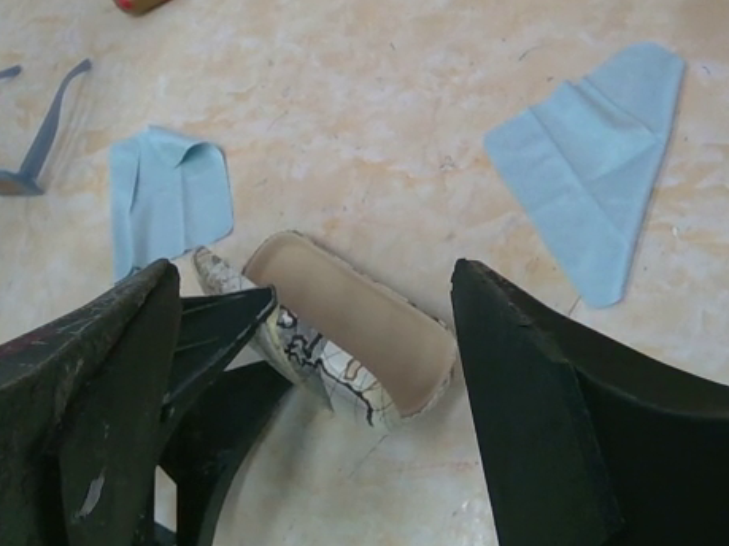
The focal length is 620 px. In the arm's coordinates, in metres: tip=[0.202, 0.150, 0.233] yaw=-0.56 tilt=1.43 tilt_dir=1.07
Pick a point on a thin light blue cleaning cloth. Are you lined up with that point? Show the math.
Thin light blue cleaning cloth: at (167, 176)
Where the gripper would land if lowered straight down: (481, 431)
Error right in the image: about -0.225 m
Error up in the image: about 0.208 m
Image right, in the arm's axes = (cos(yaw), sin(yaw)) = (cos(-0.56), sin(-0.56)) = (0.847, -0.531)
Image up, in the arm's axes = (-sin(yaw), cos(yaw)) = (0.531, 0.847)
Move = error right * image right + error up * image up = -0.225 * (0.847, -0.531) + 0.208 * (0.531, 0.847) = (-0.080, 0.296) m
New position = tip + move = (0.202, 0.150) + (-0.080, 0.296) = (0.122, 0.446) m
Distance to move = sqrt((-0.080)^2 + 0.296^2) = 0.307 m
Lined up (within 0.02 m)? 0.307 >= 0.02, so no
